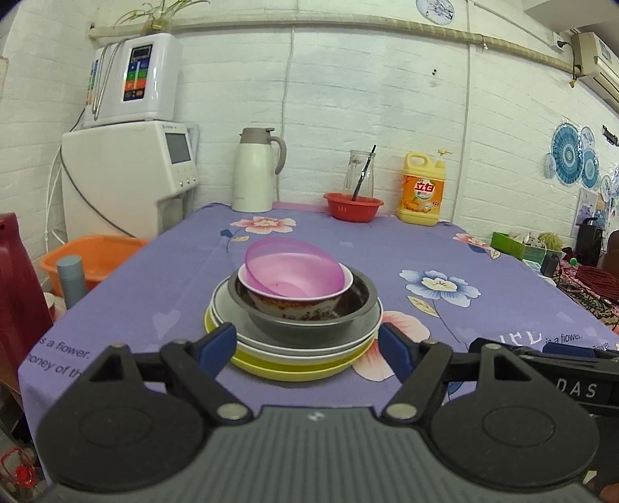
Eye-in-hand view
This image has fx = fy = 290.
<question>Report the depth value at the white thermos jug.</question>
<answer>801mm or so.</answer>
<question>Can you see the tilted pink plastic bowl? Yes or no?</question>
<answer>Yes.</answer>
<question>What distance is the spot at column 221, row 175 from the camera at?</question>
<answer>Maybe 926mm.</answer>
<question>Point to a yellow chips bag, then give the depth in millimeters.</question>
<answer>I don't see a yellow chips bag.</answer>
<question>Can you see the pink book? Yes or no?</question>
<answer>No.</answer>
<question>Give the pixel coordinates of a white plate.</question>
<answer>column 248, row 341</answer>
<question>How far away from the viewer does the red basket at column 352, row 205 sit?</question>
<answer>It's about 801mm away.</answer>
